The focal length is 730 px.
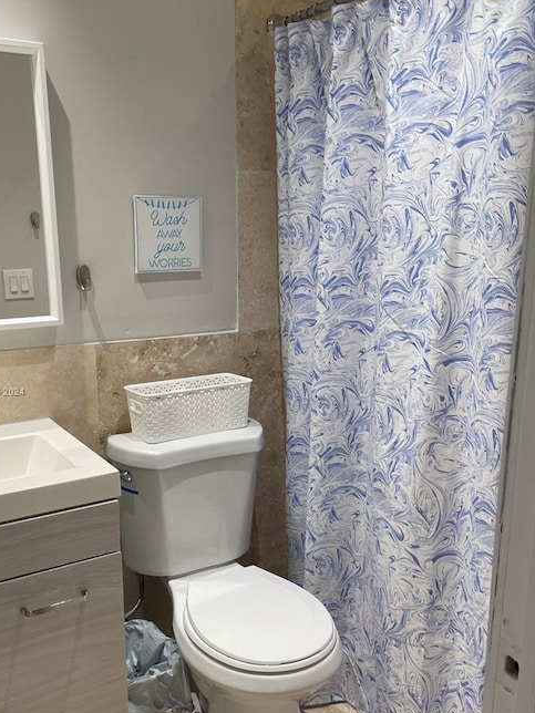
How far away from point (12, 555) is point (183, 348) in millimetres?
857

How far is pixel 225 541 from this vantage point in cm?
208

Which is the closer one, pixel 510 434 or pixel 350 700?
pixel 510 434

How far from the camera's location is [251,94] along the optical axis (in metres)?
2.21

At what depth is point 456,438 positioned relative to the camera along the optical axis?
1742 mm

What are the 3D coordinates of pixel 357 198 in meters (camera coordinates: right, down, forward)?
(0.24, -0.42, 1.99)

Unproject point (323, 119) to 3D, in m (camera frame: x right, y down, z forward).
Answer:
(0.16, -0.67, 2.11)

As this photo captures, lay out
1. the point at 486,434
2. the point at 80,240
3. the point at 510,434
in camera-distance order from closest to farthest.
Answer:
the point at 510,434, the point at 486,434, the point at 80,240

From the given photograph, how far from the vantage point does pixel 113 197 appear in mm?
2009

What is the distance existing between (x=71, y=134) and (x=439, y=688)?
68.0 inches

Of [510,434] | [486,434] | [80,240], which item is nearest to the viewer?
[510,434]

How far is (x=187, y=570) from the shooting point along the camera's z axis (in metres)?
2.02

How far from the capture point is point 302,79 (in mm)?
2106

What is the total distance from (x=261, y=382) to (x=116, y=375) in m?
0.49

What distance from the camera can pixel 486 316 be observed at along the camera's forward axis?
1.61 m

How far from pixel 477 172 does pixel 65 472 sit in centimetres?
110

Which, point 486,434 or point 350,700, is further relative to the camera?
point 350,700

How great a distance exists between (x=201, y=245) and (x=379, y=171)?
56 cm

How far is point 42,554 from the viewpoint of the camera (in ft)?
5.04

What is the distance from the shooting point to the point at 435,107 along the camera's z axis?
1.70m

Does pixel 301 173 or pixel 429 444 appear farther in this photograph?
pixel 301 173

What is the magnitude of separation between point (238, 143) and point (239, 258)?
1.11 feet

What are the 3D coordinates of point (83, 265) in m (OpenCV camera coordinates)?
(-0.50, -0.25, 1.99)
